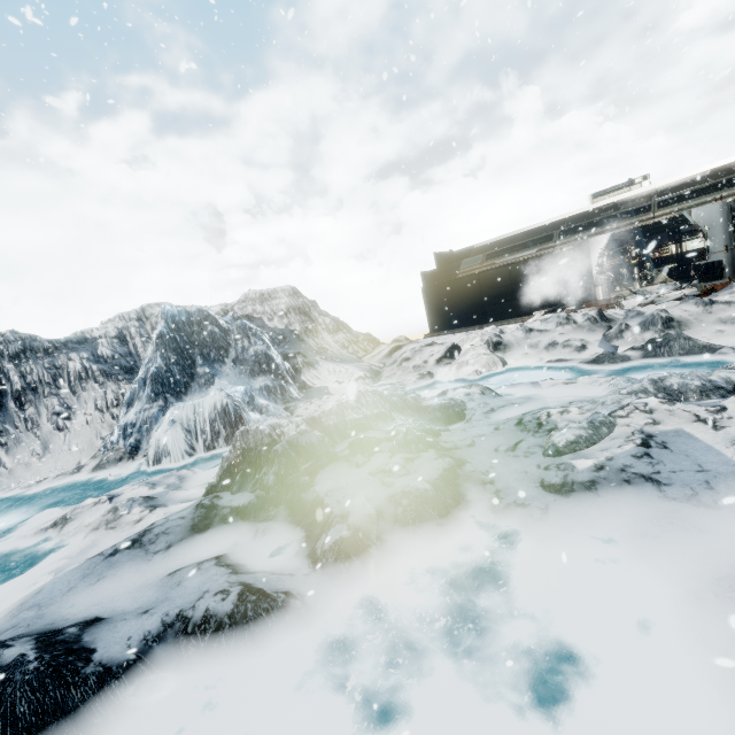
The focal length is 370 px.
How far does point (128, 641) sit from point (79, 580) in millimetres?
2036

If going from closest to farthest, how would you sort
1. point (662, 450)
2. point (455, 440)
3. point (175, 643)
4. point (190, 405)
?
point (175, 643) < point (662, 450) < point (455, 440) < point (190, 405)

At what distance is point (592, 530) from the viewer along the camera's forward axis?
3.73 m

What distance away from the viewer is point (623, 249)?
21422 millimetres

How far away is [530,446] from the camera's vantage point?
546 centimetres

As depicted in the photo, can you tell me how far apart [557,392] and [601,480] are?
180 inches

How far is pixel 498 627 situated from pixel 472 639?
25 cm

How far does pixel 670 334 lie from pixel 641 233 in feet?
46.7

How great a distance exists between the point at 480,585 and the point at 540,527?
3.00ft

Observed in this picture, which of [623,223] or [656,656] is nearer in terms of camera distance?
[656,656]

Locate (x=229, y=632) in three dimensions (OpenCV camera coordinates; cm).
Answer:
(-124, 238, 330)

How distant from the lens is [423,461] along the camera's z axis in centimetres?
536

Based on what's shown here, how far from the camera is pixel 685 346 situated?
353 inches

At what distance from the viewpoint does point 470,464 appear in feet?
17.5

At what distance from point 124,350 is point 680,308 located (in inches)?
848

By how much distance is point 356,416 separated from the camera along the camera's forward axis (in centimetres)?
698

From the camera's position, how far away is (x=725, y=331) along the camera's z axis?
9.63 metres

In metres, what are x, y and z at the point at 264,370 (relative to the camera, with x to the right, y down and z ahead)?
(-4.22, 0.12, 15.09)

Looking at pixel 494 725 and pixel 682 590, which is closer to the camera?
pixel 494 725

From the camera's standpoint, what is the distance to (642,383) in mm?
6227

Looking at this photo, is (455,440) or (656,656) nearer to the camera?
(656,656)

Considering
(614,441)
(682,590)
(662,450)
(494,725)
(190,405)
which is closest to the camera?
(494,725)

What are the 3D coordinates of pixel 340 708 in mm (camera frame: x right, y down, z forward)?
(-201, 2541, 2742)
